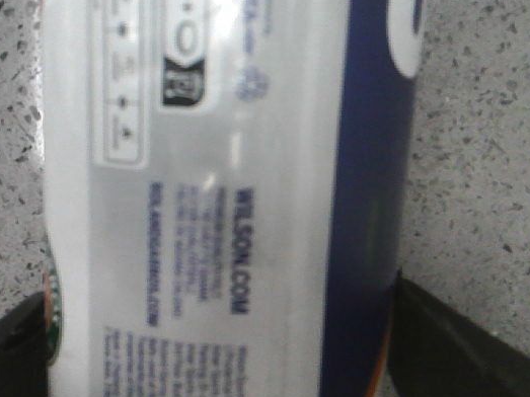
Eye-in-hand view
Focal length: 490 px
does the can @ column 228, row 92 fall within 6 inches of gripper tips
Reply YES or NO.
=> YES.
